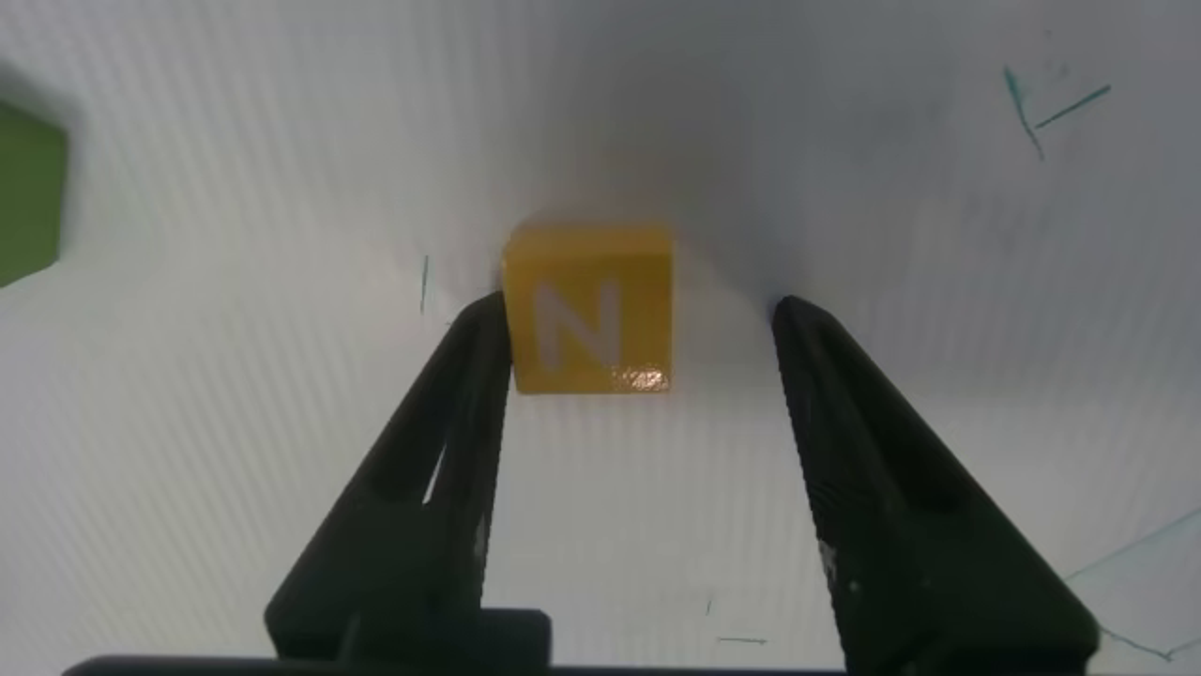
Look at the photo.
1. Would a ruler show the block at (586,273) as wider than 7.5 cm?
no
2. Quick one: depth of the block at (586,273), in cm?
about 11.6 cm
